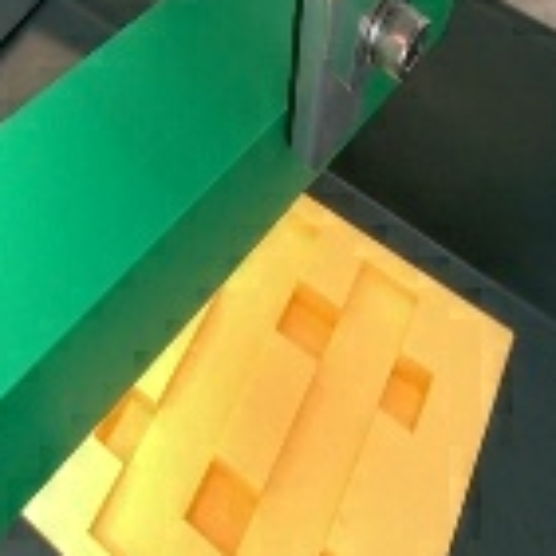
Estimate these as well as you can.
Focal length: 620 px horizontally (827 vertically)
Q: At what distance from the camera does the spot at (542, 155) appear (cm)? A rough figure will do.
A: 41 cm.
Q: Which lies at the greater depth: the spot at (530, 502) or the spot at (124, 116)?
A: The spot at (530, 502).
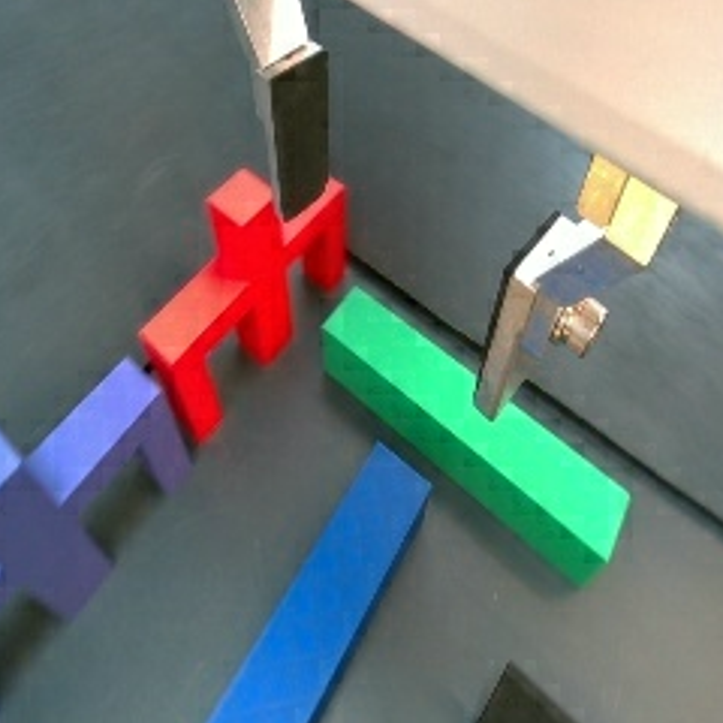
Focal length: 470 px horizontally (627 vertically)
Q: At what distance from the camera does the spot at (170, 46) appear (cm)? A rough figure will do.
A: 35 cm.
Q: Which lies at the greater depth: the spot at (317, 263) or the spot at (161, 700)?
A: The spot at (317, 263).
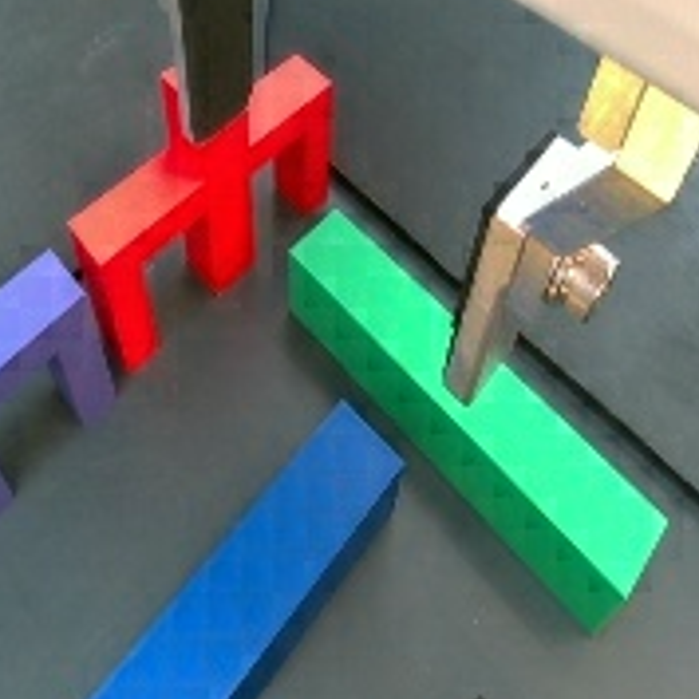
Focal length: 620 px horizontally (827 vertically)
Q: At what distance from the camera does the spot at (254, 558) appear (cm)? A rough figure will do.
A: 25 cm.
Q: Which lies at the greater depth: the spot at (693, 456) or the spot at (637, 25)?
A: The spot at (693, 456).
